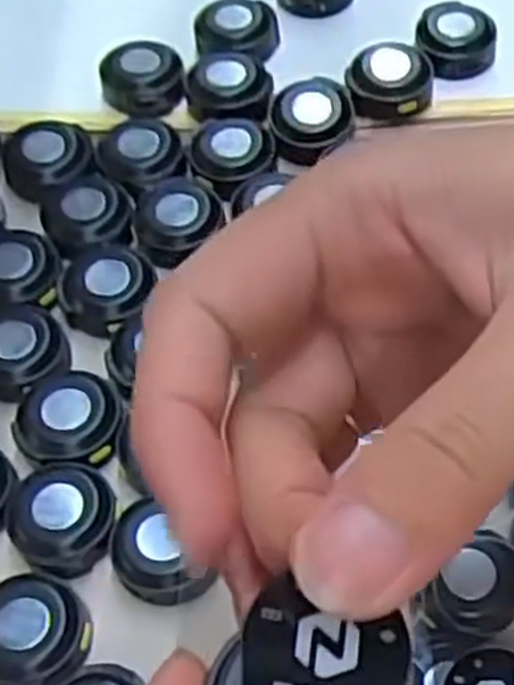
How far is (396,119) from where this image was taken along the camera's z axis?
1.109 ft

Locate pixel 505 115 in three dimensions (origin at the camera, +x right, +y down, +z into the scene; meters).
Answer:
(0.088, -0.080, 0.339)

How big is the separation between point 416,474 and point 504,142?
0.210 ft

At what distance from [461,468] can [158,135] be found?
227 millimetres

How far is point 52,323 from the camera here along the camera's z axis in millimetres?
295

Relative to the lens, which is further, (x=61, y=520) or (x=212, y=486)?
(x=61, y=520)

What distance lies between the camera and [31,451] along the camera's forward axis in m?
0.27

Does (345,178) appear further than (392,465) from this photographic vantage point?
Yes

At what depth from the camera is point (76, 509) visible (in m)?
0.26

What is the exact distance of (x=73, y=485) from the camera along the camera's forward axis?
259 mm

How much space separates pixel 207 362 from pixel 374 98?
0.21m

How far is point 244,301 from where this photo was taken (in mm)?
157

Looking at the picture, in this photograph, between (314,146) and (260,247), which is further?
(314,146)

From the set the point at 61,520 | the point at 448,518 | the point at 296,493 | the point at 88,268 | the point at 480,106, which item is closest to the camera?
the point at 448,518

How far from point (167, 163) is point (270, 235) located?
0.569 feet

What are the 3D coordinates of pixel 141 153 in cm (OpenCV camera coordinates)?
(-3.8, -6.2, 32.9)

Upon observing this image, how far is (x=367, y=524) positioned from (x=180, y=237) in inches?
7.54

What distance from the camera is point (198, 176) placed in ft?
1.07

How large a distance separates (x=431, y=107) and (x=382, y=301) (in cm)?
19.6

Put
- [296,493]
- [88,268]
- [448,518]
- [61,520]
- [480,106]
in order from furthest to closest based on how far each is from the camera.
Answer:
[480,106] > [88,268] > [61,520] > [296,493] > [448,518]

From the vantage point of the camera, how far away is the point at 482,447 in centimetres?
13.0

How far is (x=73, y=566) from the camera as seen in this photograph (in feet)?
0.83

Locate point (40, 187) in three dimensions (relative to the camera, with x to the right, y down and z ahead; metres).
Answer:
(-0.071, -0.050, 0.328)
